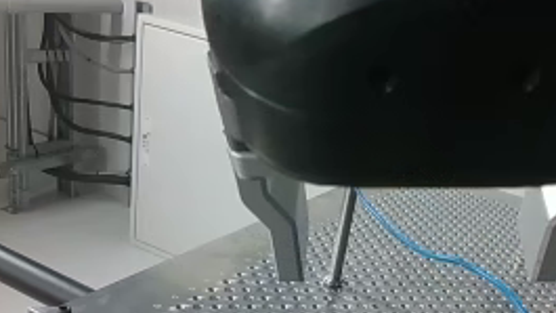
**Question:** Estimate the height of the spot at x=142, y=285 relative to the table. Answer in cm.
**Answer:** 0.0 cm

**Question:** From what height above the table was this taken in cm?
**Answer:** 27.6 cm

